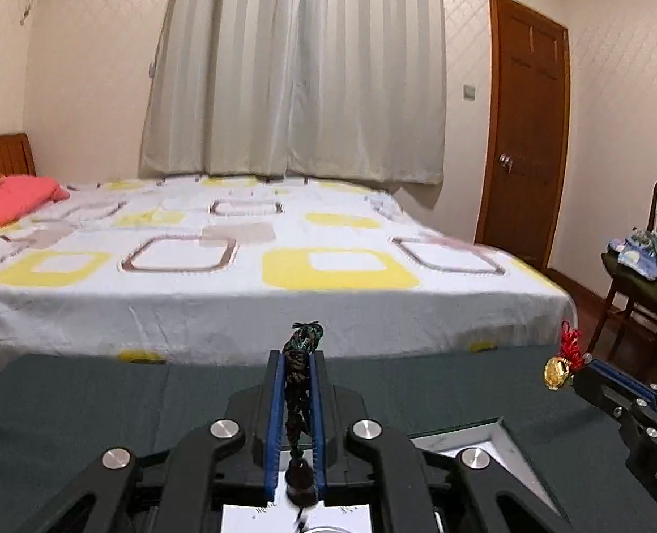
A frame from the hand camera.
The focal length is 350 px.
In this picture, how far from the camera is point (346, 33)? Roughly is fine. Tell me briefly.
Answer: Roughly 1.5m from the viewpoint.
Is it point (234, 71) or point (59, 223) that's farther from the camera? Tell me briefly.
Answer: Point (234, 71) lies farther out.
What's the camera depth reading for point (350, 383)? Roughly is fine. Tell me briefly.
Answer: Approximately 0.4m.
How far off is point (498, 227) from whoever took this picture? Roughly is fine. Tell me briefly.
Answer: Close to 2.2m.
what's the real distance point (568, 202) to point (498, 227)
Roughly is fine. Tell me briefly.
Answer: Looks like 0.7m.
Work out how far point (568, 202) is from the camera's viewpoint. Roughly is fine. Tell me briefly.
Answer: About 2.2m from the camera.
Where along the depth axis is point (245, 109), counting from the camera? Roughly is fine. Tell me briefly.
Answer: That's 1.6m.
Distance between point (234, 71) and point (350, 383) please
Roughly is fine. Tell me briefly.
Answer: Roughly 1.6m.
